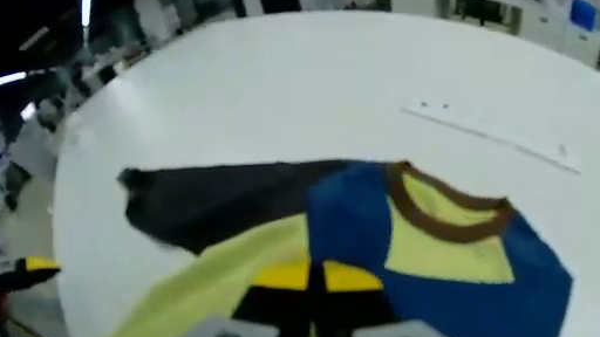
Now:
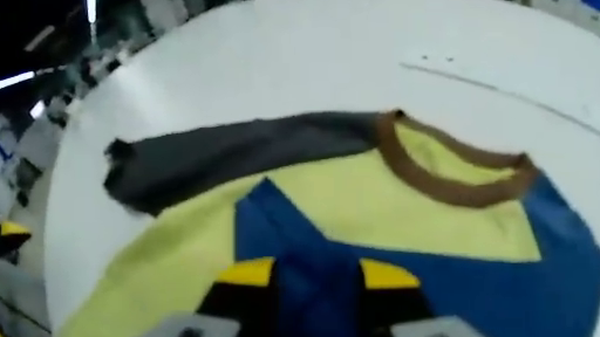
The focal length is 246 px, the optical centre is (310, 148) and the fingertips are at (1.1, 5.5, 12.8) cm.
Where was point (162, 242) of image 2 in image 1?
[202, 277]
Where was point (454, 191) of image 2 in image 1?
[447, 230]
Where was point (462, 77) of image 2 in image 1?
[456, 125]
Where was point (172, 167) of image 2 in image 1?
[199, 204]
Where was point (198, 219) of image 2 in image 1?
[236, 256]
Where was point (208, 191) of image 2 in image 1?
[242, 231]
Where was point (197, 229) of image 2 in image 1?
[235, 266]
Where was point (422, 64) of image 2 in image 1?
[420, 111]
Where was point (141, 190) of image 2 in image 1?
[167, 224]
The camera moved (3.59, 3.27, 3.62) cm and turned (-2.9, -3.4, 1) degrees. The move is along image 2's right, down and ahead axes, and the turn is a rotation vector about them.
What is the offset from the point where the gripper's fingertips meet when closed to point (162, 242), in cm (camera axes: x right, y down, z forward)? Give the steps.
Match in image 1: (202, 277)
Lens distortion: too large to triangulate
Estimated depth ≈ 16.9 cm
Right of the camera ≈ -12.5 cm
Down from the camera ≈ 8.0 cm
Offset = (right, down, depth) − fingertips = (-12.5, 8.0, 16.9) − (1.1, 5.5, 12.8) = (-13.6, 2.5, 4.1) cm
Between the fingers? no
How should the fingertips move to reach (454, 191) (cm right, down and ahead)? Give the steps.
Match in image 1: (447, 230)
Lens distortion: too large to triangulate
Estimated depth ≈ 14.4 cm
Right of the camera ≈ 9.7 cm
Down from the camera ≈ 2.9 cm
Offset = (right, down, depth) − fingertips = (9.7, 2.9, 14.4) − (1.1, 5.5, 12.8) = (8.6, -2.6, 1.6) cm
Between the fingers? no
